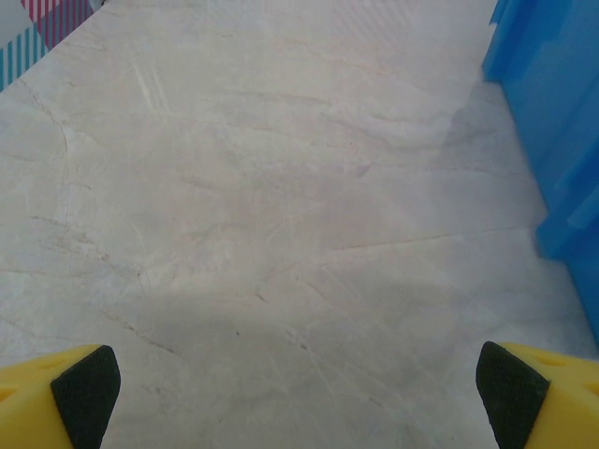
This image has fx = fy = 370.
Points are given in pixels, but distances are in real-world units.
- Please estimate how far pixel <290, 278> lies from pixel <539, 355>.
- 9.8 centimeters.
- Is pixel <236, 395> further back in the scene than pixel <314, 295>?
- No.
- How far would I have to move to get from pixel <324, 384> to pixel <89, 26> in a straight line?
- 34.4 centimeters.
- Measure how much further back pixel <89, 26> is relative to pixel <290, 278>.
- 15.0 centimeters.
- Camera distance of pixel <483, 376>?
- 9.0 centimeters.
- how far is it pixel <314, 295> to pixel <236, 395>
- 4.9 centimeters.
